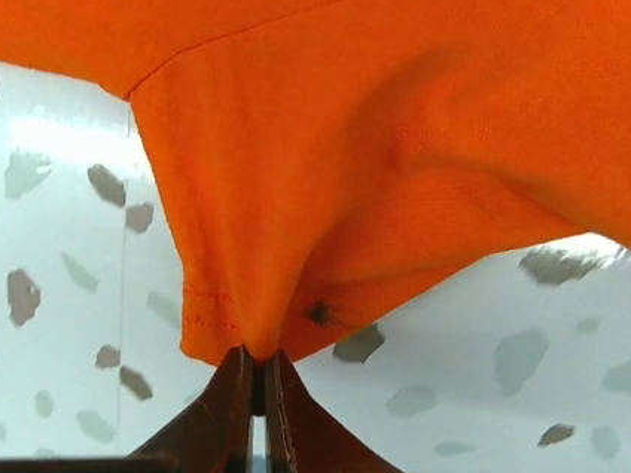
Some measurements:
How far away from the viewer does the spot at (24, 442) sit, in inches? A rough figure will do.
8 inches
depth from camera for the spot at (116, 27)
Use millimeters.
144 millimeters
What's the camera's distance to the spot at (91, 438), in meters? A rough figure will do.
0.20 meters
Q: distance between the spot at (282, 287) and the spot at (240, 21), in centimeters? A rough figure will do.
6 centimeters
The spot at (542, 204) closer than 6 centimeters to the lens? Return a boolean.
False
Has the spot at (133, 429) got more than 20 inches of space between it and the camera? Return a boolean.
False
